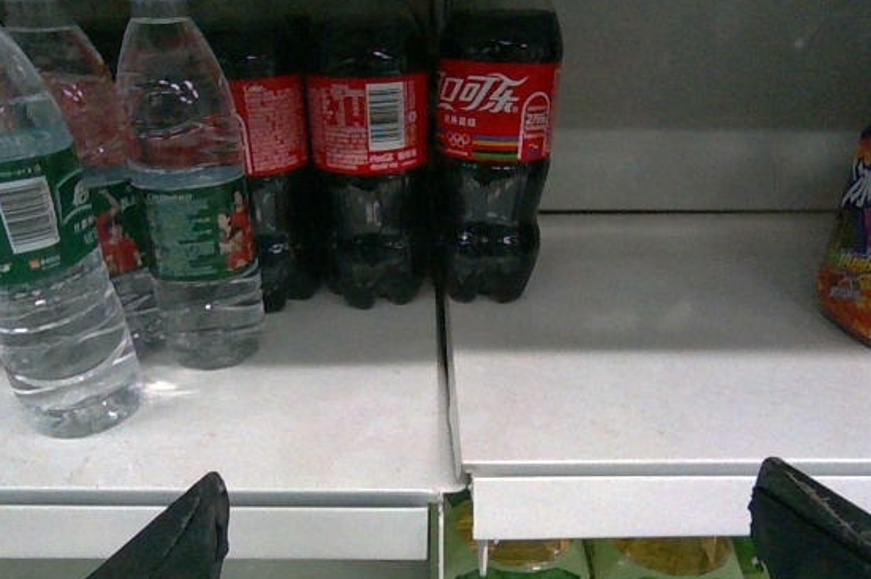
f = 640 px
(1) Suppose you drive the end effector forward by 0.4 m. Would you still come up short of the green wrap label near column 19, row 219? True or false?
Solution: False
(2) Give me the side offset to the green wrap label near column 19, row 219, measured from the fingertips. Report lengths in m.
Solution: left: 0.188
